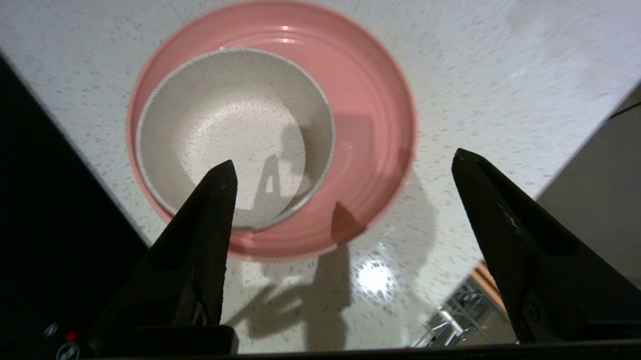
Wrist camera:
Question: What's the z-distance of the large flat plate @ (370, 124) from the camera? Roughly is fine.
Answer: Its depth is about 25 cm.

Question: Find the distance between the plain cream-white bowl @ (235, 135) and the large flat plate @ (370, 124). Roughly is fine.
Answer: About 10 cm.

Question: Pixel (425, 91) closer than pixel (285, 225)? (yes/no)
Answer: No.

